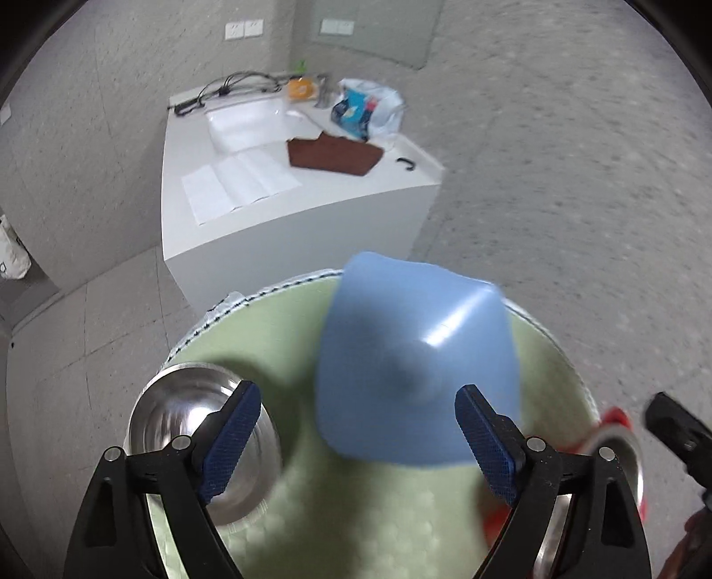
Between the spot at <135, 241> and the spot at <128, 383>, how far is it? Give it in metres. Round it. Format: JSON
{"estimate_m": 0.78}
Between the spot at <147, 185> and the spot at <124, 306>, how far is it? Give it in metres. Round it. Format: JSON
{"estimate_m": 0.64}
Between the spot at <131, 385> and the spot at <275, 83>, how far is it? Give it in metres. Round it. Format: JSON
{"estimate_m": 1.45}
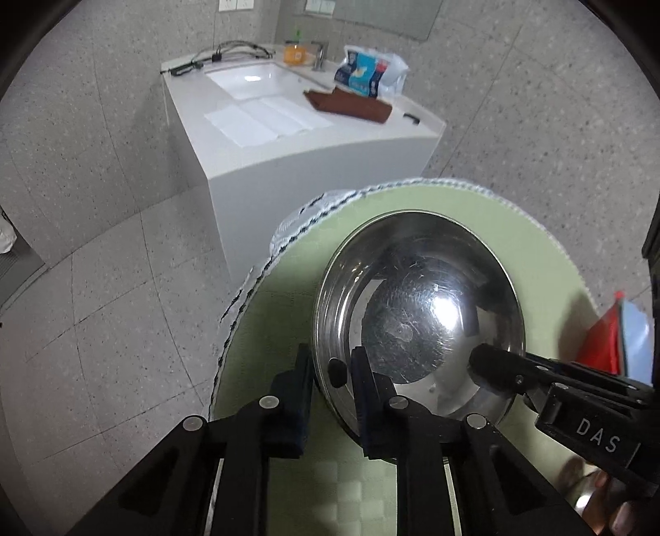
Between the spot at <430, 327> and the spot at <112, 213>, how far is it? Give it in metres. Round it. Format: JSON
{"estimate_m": 1.57}
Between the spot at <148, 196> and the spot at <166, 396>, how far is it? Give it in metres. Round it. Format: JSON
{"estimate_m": 1.00}
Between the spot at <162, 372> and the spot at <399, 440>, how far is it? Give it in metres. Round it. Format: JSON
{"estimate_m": 1.07}
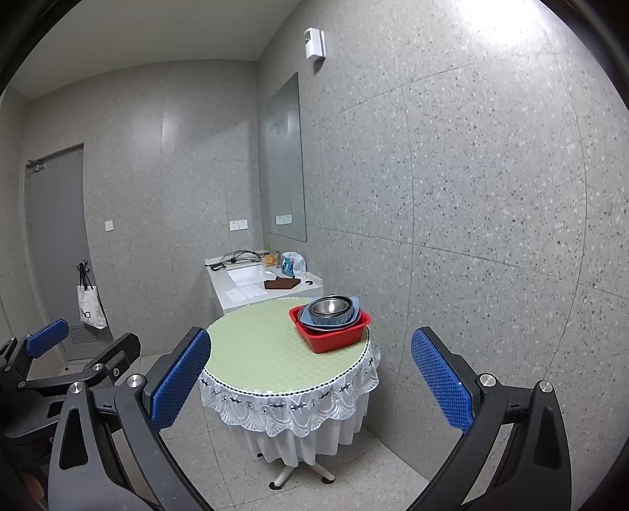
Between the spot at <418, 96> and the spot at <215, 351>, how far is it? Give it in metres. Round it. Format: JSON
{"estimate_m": 1.08}
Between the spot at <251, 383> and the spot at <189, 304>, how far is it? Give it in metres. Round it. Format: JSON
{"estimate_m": 1.81}
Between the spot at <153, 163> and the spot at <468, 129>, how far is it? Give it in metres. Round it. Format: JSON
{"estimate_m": 2.25}
